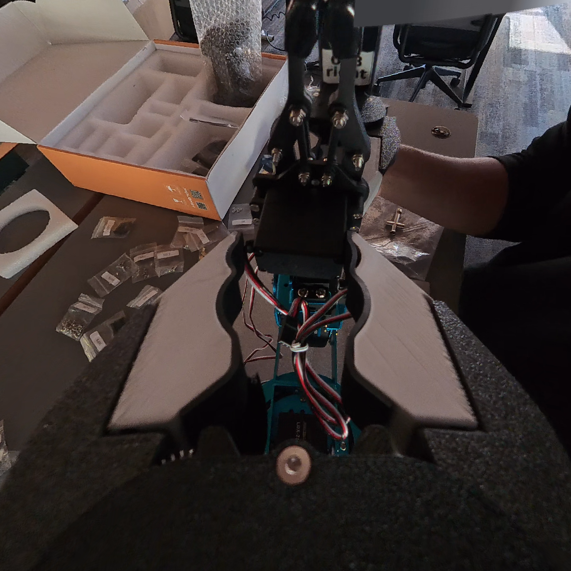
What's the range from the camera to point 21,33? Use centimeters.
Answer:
~64.7 cm
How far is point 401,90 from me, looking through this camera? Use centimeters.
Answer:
~222.5 cm
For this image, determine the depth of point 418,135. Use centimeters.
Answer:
~54.4 cm
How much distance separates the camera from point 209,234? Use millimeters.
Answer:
~476 mm
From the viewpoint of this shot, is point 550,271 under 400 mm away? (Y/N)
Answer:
Y
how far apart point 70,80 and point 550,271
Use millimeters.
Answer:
~807 mm
